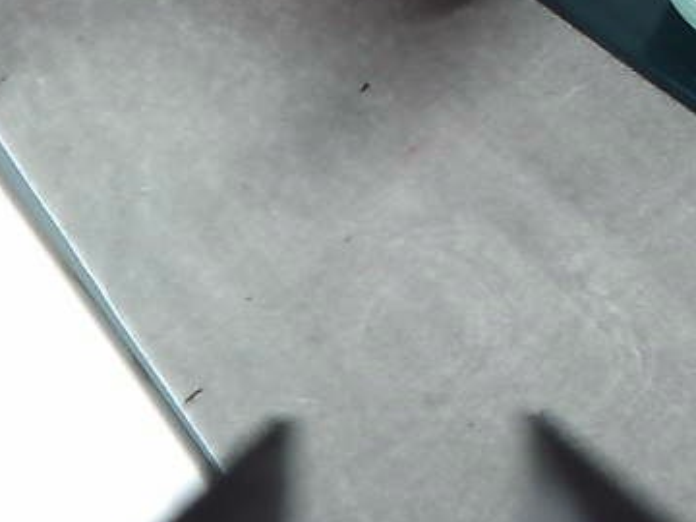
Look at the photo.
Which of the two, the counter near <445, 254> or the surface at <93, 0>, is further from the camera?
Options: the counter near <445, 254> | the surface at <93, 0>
the surface at <93, 0>
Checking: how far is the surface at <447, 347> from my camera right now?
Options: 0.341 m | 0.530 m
0.341 m
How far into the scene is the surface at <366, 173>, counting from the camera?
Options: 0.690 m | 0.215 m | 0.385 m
0.385 m
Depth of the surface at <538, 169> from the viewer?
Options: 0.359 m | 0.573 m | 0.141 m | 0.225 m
0.359 m
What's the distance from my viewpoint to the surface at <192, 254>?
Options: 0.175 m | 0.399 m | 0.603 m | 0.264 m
0.399 m
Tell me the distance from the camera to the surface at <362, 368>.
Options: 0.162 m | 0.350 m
0.350 m
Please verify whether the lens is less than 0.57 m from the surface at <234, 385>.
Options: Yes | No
Yes
